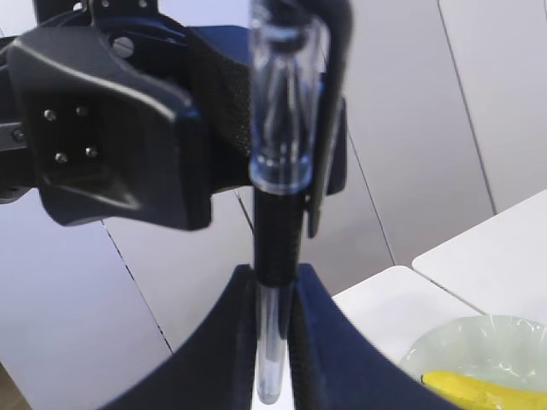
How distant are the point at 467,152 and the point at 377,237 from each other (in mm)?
435

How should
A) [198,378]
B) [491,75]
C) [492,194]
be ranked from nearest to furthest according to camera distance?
[198,378], [491,75], [492,194]

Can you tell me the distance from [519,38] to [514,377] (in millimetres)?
977

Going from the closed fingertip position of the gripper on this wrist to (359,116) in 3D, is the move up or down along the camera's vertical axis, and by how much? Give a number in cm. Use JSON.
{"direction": "up", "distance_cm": 26.1}

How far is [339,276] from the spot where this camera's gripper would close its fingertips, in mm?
1362

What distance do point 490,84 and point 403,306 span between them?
0.896 m

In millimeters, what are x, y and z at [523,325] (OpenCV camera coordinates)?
(321, 177, 546)

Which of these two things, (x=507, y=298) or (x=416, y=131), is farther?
(x=416, y=131)

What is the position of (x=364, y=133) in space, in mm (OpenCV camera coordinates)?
(294, -181, 1377)

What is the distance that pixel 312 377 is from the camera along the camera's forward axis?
6.8cm

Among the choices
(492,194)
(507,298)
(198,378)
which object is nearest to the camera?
(198,378)

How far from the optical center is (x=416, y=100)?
1.402 m

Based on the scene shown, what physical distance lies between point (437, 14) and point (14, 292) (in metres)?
1.513

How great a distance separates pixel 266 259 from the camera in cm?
9.5

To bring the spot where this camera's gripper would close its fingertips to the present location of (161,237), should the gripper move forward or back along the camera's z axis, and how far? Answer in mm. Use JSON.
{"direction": "forward", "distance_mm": 1127}

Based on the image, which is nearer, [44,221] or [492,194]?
[44,221]

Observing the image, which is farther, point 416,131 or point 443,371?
point 416,131

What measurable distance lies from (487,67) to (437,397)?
144.7 centimetres

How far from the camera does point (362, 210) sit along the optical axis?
4.650 feet

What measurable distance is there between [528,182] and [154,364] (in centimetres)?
130.1

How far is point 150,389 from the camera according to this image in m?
0.064

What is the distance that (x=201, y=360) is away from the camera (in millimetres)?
73

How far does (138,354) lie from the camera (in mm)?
1284

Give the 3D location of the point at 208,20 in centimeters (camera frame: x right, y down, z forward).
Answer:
(-19.1, -48.1, 120.7)

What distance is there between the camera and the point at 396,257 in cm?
147.6

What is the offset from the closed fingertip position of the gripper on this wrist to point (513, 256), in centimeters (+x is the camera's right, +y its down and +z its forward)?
(43.2, 9.7, 64.5)

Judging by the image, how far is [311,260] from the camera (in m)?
1.402
